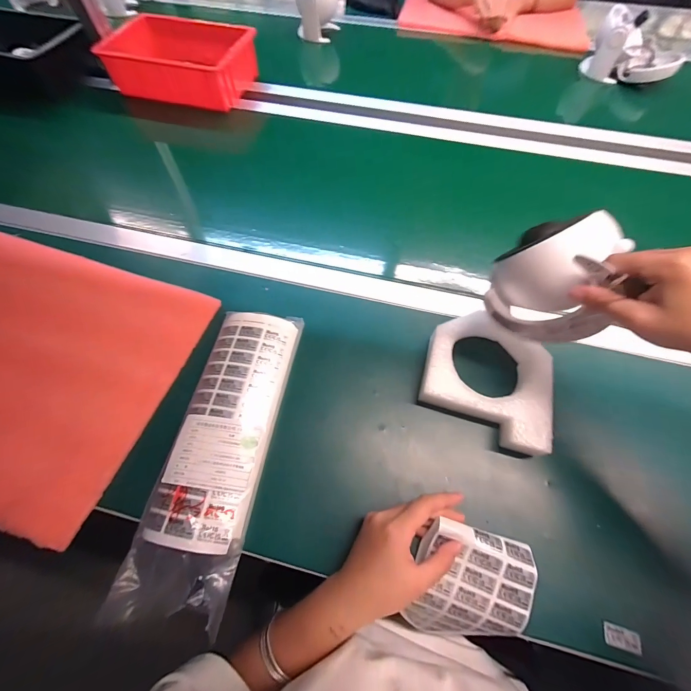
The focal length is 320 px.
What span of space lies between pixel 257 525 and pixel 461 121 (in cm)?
86.7

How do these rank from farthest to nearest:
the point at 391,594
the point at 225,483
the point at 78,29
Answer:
the point at 78,29 > the point at 225,483 > the point at 391,594

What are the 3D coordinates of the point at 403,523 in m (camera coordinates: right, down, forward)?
(0.053, 0.164, 0.290)

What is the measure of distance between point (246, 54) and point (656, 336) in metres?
0.943

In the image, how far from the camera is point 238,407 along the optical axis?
1.225ft

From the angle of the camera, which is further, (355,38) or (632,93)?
(355,38)

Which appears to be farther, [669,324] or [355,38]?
[355,38]

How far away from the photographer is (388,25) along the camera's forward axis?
91.9 centimetres

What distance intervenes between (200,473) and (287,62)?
1194 mm

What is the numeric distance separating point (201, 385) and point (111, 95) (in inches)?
35.84

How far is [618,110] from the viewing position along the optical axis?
811 mm

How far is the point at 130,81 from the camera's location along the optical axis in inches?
27.63

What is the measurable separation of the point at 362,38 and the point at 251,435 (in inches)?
46.44

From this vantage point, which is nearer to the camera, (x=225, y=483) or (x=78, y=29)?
(x=225, y=483)

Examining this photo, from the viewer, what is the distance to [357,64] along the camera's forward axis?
38.71 inches

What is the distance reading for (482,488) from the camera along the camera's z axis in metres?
0.364

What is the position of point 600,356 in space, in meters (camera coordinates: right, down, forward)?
(0.348, 0.014, 0.431)

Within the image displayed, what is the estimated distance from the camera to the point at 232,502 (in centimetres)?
33.4

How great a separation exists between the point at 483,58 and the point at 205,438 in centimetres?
121.2

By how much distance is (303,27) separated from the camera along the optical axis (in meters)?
0.857

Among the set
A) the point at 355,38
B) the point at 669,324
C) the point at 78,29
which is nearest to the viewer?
the point at 669,324

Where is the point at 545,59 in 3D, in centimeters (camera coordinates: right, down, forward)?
(53.3, -76.1, 84.1)

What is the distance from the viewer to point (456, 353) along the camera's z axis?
0.449 metres
